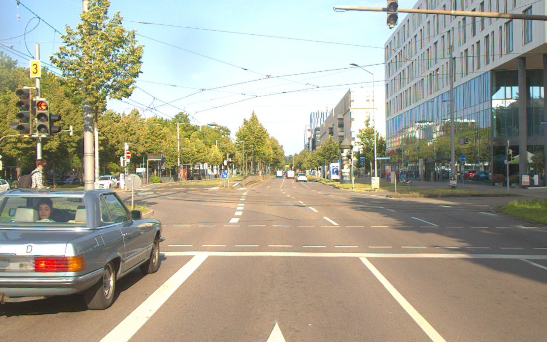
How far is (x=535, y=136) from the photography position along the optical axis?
5700cm

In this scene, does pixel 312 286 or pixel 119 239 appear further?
pixel 312 286

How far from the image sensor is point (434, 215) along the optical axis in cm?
2070

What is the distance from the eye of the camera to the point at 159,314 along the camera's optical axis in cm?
665

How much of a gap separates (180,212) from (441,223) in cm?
1005

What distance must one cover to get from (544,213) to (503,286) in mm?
13252

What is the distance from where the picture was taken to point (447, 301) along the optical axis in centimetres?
711

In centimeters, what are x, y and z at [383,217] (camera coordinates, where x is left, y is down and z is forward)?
(-366, 149, 1971)

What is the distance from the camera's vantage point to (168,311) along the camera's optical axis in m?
6.63

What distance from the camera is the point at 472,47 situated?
62.7m

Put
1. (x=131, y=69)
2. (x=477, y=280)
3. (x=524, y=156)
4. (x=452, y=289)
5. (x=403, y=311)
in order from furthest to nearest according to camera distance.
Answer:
1. (x=524, y=156)
2. (x=131, y=69)
3. (x=477, y=280)
4. (x=452, y=289)
5. (x=403, y=311)

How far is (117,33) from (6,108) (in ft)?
173

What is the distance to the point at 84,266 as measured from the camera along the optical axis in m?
5.92

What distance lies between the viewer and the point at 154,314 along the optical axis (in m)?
6.57

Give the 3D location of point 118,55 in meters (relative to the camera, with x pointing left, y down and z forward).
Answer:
(4.84, -3.44, 18.79)

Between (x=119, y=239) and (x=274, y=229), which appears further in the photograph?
(x=274, y=229)

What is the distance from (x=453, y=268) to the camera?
31.9ft

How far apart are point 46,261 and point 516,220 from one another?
53.0 feet

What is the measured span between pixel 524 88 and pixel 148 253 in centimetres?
4875

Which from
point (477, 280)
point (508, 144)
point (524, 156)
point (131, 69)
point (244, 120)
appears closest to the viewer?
point (477, 280)

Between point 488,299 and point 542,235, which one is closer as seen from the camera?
point 488,299

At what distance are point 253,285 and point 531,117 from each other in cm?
5519

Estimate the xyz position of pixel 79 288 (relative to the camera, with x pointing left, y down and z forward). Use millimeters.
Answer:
(1864, 1072, 5765)
